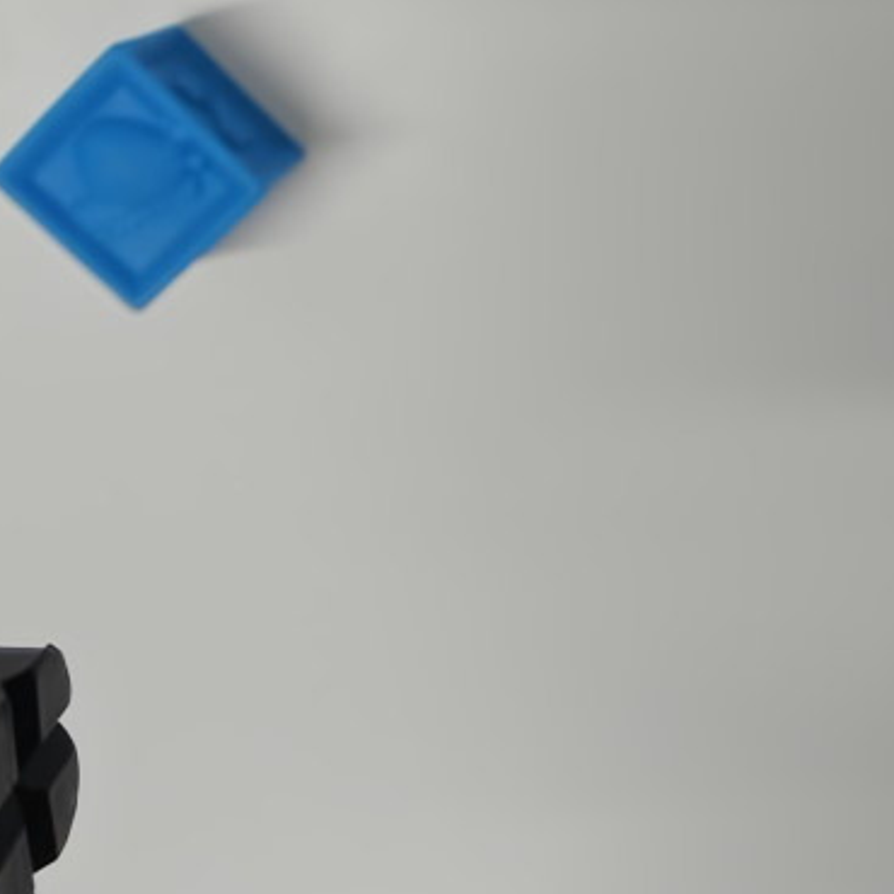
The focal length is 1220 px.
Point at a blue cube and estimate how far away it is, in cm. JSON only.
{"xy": [158, 153], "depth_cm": 33.4}
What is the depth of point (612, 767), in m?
0.460
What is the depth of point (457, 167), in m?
0.385
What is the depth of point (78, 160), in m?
0.336
